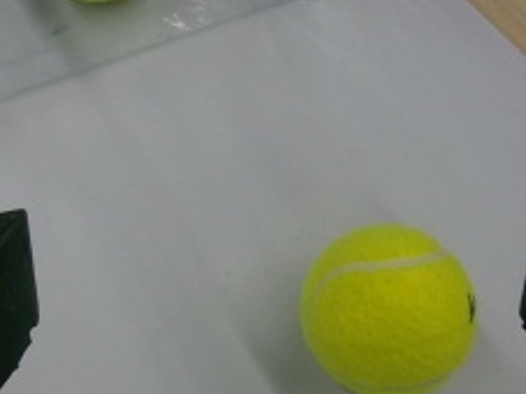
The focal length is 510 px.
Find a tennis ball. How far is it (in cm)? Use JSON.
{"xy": [388, 295], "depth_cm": 17.0}
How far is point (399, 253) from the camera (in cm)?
17.9
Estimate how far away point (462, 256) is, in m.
0.248
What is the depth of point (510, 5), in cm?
36.5
